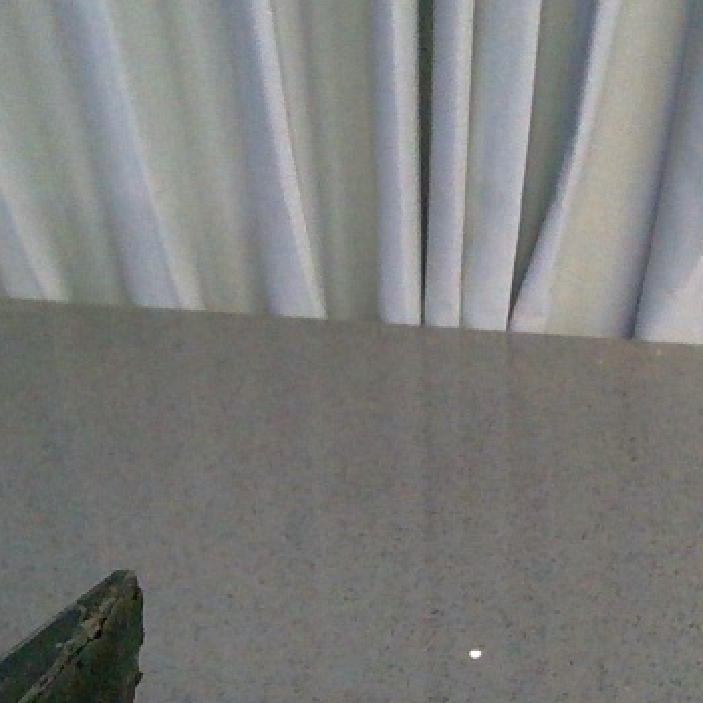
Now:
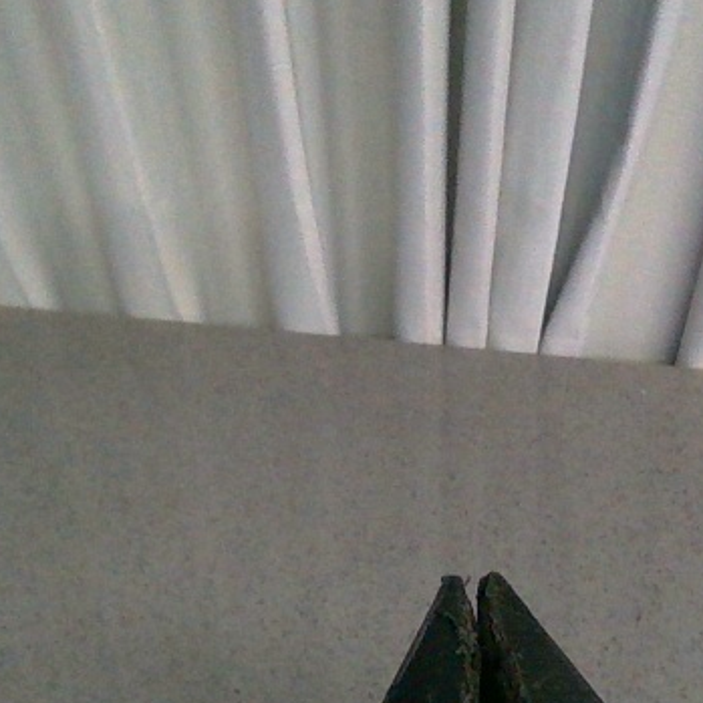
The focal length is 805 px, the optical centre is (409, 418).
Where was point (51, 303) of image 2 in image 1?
[64, 295]
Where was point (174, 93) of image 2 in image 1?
[175, 98]
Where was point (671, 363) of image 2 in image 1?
[628, 338]
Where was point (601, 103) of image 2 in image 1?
[553, 100]
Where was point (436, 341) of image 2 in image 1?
[414, 322]
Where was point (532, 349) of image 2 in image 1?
[501, 327]
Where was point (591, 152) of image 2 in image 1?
[546, 144]
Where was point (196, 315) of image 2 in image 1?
[196, 303]
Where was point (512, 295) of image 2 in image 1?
[481, 276]
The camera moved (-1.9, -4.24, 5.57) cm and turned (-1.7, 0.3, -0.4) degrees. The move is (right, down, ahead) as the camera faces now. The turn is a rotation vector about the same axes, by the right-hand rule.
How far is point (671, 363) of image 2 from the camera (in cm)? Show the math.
Match in image 1: (628, 338)
Lens distortion: small
With the camera's turn undone = (628, 338) rotated by (1.7, -0.3, 0.4) degrees = (625, 315)
Shift in y = 315 - 363 = -48 px
Pixels from centre = 315 - 418 = -103 px
Depth = (focal length * move down - pixels from centre * move ahead) / shift = (805 * (-4.24) - (-103) * 5.57) / (-48) = (-3413.2 - (-573.71)) / (-48) = -2839.49 / (-48) = 59.2 cm
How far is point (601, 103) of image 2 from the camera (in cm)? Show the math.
Match in image 1: (553, 100)
Lens distortion: small
With the camera's turn undone = (553, 100) rotated by (1.7, -0.3, 0.4) degrees = (553, 73)
Shift in x = 553 - 601 = -48 px
Pixels from centre = 553 - 409 = 144 px
Depth = (focal length * move right - pixels from centre * move ahead) / shift = (805 * (-1.9) - 144 * 5.57) / (-48) = (-1529.5 - 802.08) / (-48) = -2331.58 / (-48) = 48.6 cm
